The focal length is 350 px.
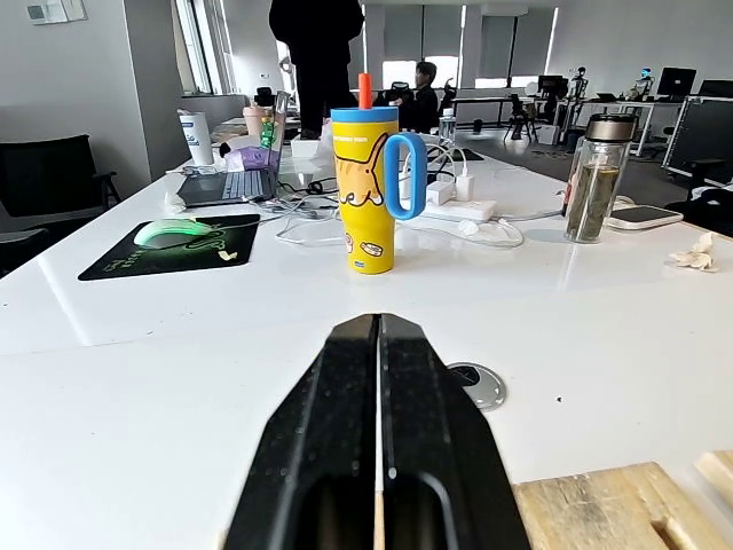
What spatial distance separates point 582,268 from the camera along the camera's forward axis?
1.605ft

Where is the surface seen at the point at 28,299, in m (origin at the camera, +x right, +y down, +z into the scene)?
(-0.464, -0.001, 0.462)

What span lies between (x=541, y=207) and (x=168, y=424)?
75.5 cm

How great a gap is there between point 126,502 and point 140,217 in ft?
2.38

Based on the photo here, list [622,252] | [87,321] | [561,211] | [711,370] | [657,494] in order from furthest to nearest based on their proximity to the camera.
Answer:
[561,211], [622,252], [87,321], [711,370], [657,494]

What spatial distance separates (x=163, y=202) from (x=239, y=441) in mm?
824

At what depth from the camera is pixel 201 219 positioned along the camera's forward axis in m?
0.74

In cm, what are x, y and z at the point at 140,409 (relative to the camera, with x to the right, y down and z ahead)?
(-19.5, 9.1, 29.0)

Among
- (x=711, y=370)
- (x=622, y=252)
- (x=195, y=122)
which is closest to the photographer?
(x=711, y=370)

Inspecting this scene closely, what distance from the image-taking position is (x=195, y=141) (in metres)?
1.25

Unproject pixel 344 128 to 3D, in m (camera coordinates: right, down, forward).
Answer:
(-0.035, -0.201, 0.406)

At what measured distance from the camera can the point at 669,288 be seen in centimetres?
43.6

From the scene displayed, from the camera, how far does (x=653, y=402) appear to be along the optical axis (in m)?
0.28

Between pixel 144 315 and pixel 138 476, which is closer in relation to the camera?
pixel 138 476

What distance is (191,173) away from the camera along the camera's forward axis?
113.4cm

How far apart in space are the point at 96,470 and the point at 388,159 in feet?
1.30

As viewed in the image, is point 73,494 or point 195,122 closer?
point 73,494

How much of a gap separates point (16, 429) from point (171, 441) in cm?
13.6

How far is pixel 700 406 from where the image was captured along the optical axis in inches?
10.78

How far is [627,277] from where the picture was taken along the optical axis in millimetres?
461

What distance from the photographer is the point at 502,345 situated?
347mm

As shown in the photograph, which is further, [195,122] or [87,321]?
[195,122]
